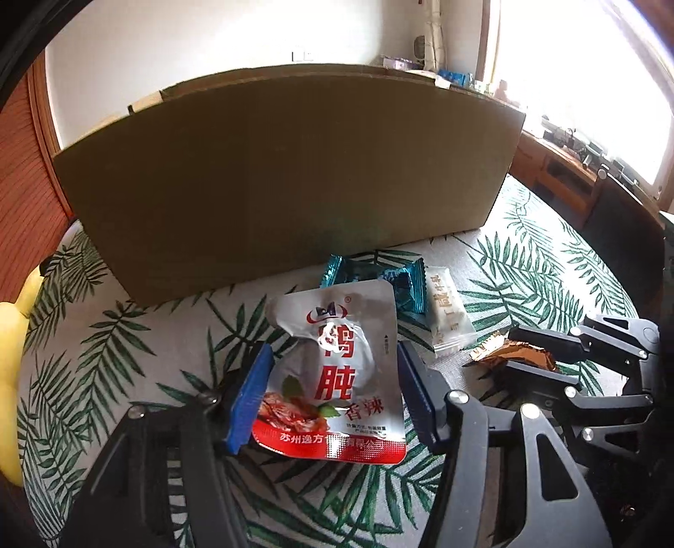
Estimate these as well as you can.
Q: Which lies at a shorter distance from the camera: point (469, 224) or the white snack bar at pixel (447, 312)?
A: the white snack bar at pixel (447, 312)
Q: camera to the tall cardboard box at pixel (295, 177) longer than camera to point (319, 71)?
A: no
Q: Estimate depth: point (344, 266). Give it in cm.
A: 16.9cm
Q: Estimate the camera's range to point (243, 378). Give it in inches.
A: 3.4in
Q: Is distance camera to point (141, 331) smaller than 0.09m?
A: no
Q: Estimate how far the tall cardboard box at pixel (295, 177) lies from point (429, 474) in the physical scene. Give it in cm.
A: 16.1cm
